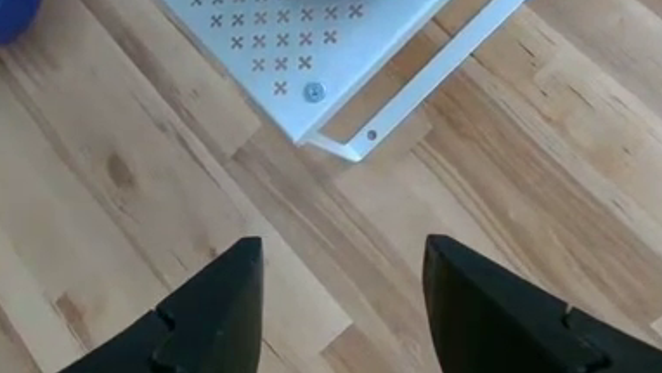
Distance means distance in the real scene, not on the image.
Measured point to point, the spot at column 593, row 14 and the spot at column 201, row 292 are 35 cm apart.
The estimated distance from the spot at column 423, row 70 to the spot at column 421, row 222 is 10 cm.
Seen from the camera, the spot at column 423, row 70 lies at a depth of 37 cm.
